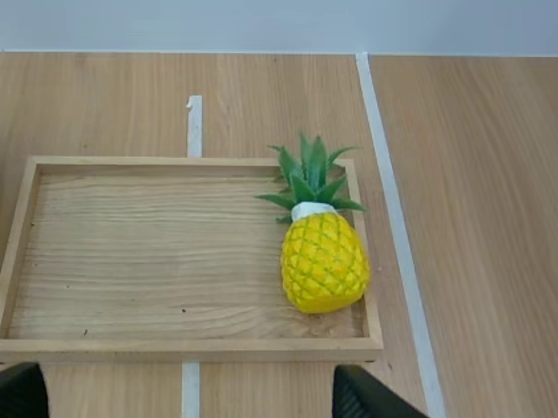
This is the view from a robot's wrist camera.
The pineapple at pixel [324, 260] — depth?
That's 13 in.
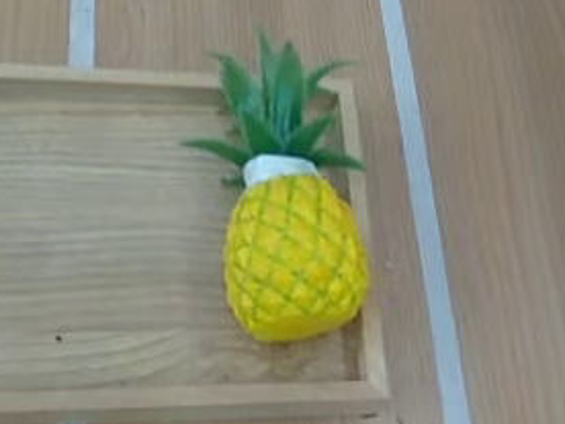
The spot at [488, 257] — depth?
That's 15 in.
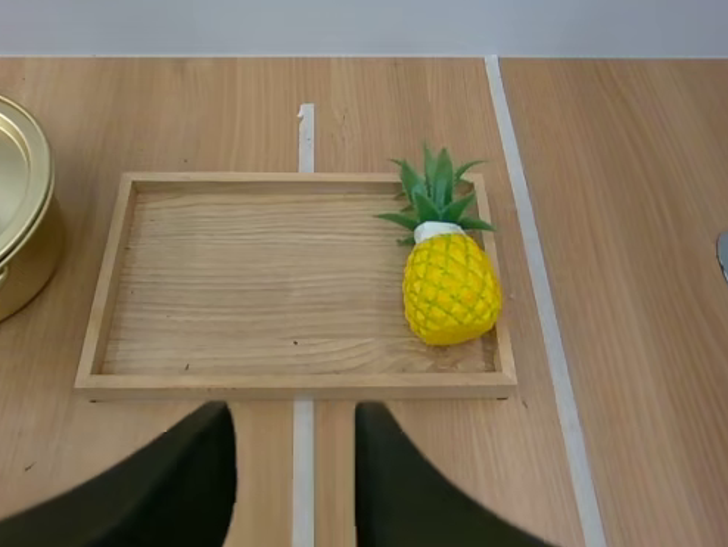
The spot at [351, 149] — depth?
That's 18 in.
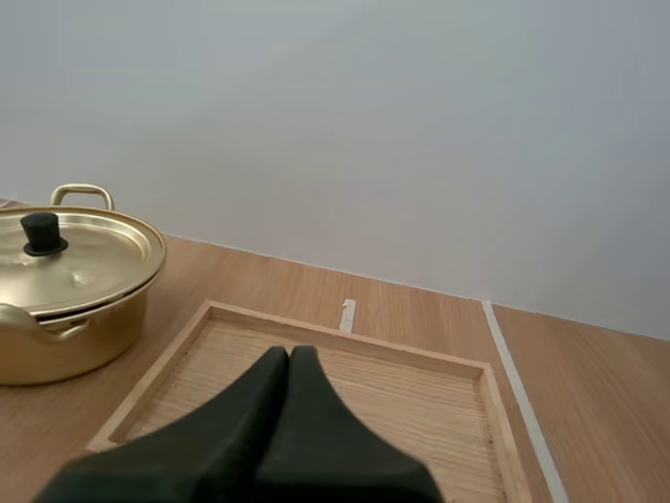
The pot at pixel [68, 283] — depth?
That's 11 in.
